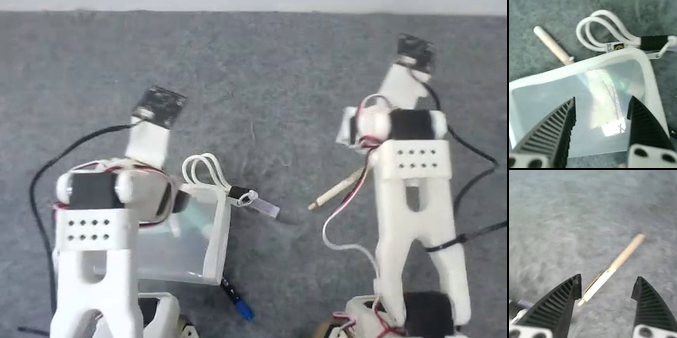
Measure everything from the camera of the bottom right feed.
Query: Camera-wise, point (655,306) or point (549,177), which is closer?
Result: Point (655,306) is closer.
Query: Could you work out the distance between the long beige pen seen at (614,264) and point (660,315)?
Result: Around 6.0 inches, point to point.
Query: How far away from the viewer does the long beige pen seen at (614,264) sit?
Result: It's about 9.3 inches away.
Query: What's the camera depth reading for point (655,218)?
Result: Maybe 8.8 inches.
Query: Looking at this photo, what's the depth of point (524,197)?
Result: Its depth is about 10.4 inches.
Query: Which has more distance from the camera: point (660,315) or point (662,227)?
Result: Farther: point (662,227)
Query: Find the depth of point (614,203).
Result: Point (614,203) sits about 9.2 inches away.
